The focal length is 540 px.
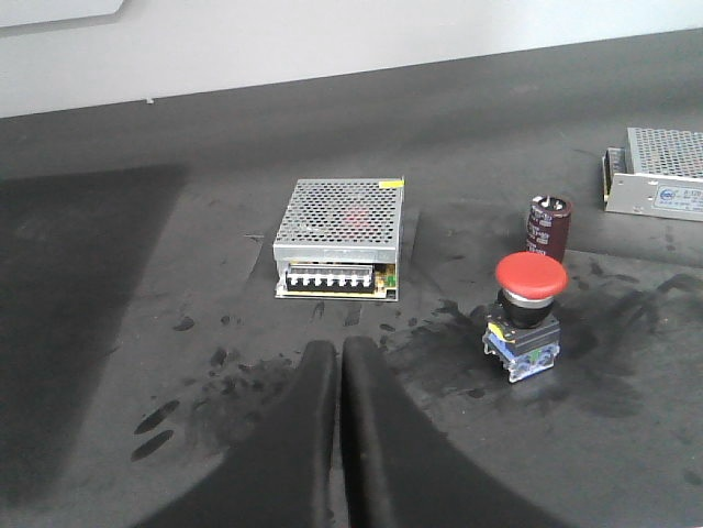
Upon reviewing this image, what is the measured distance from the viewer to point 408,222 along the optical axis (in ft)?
1.646

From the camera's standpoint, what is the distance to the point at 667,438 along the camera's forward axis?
1.004ft

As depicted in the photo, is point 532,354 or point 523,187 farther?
point 523,187

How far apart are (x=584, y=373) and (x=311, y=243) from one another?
207 mm

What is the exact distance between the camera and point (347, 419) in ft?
0.301

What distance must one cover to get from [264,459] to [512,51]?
0.924m

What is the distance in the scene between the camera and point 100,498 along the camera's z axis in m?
0.304

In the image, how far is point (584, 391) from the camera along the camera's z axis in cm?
33.6

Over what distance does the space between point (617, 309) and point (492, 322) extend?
115 millimetres

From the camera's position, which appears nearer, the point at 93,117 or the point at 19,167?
the point at 19,167

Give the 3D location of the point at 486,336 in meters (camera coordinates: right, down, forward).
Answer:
(0.095, 0.062, 0.355)

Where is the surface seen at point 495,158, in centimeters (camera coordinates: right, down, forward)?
(16.8, -8.8, 58.7)

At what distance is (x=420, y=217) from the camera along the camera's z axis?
0.507 m

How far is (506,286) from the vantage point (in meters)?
0.314

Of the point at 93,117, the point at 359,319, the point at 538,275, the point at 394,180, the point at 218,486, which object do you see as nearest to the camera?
the point at 218,486

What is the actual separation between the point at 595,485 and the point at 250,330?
0.239 m

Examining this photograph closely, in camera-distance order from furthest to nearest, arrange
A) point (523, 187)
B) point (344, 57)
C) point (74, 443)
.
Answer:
point (344, 57)
point (523, 187)
point (74, 443)

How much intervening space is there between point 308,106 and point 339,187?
30.7cm

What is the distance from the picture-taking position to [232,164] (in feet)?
2.064

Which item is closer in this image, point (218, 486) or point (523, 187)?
point (218, 486)

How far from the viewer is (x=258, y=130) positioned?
2.314 ft

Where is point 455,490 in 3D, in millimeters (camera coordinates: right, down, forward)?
(13, 28, 61)

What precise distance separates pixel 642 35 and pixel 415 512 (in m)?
1.034
